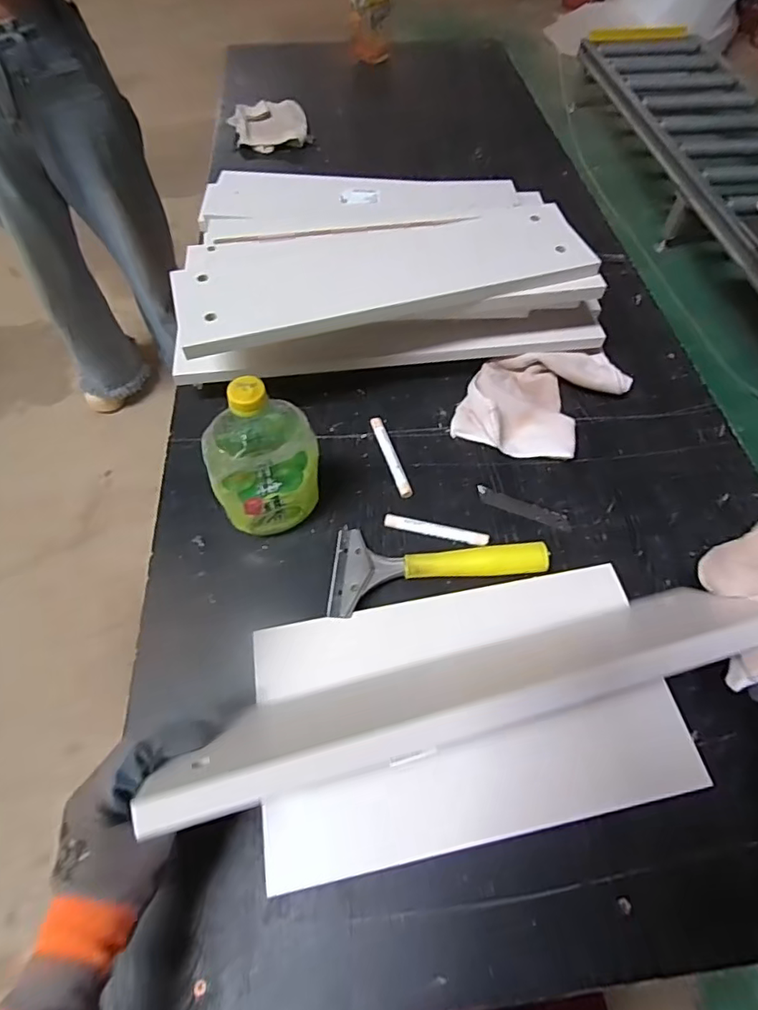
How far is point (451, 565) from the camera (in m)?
0.510
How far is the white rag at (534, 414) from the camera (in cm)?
65.2
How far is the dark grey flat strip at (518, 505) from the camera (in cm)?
58.3
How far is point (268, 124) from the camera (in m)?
1.026
